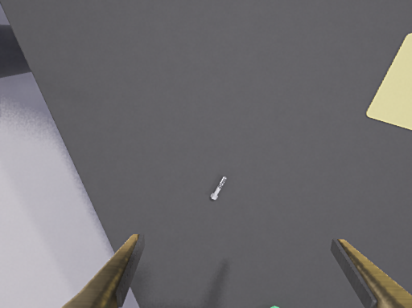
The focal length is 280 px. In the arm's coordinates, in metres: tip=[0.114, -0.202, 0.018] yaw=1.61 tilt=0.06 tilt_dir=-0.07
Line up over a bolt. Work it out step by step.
Bolt: pixel (218, 188)
Going straight down, the gripper lands at: (228, 148)
Gap right in the image ≈ -0.006 m
Gap up in the image ≈ -0.032 m
Image right, in the arm's axes = (cos(yaw), sin(yaw)) = (cos(1.61), sin(1.61)) = (-0.039, 0.999)
Image up, in the arm's axes = (-sin(yaw), cos(yaw)) = (-0.999, -0.039)
Move = gap right × image right + gap up × image up = -0.006 × (-0.039, 0.999) + (-0.032) × (-0.999, -0.039) = (0.032, -0.005) m
New position = tip + move = (0.114, -0.202) + (0.032, -0.005) = (0.146, -0.207) m
Distance to move = √(0.032² + (-0.005)²) = 0.032 m
Lined up before the move (within 0.02 m)? 0.032 ≥ 0.02, so no
